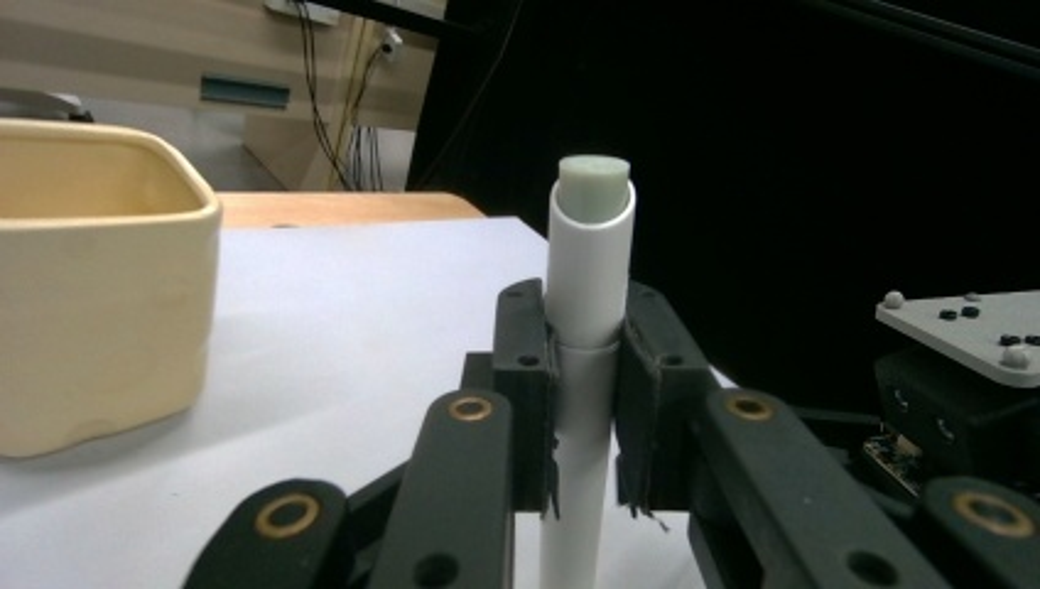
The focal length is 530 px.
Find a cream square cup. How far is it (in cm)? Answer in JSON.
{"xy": [109, 204], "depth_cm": 23.8}
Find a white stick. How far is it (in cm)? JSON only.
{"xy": [594, 192], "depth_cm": 8.3}
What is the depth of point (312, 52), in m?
1.417
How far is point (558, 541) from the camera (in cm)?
12.2
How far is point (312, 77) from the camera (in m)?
1.455
